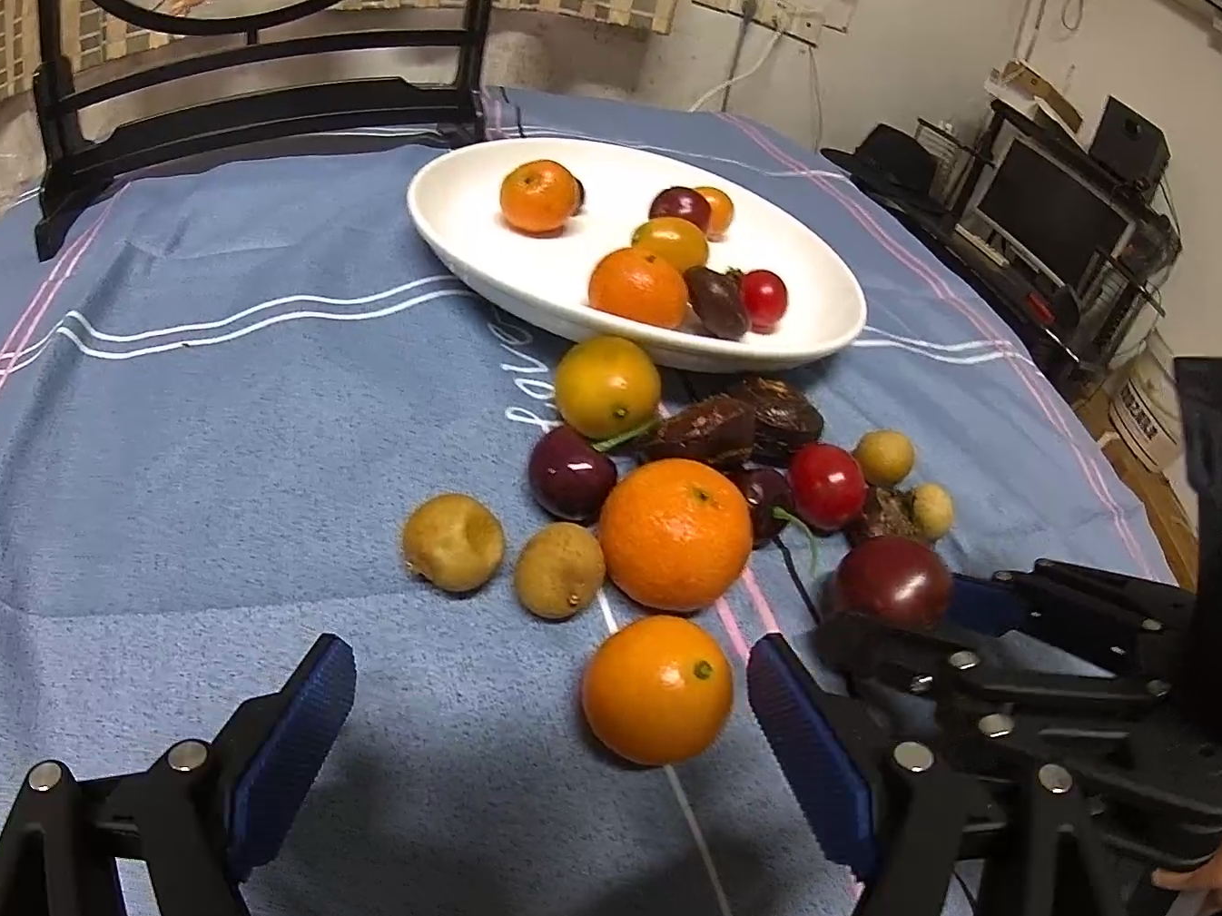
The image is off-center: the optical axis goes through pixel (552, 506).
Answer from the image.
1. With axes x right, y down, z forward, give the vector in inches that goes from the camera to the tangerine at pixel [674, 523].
[1.3, 0.3, 5.7]
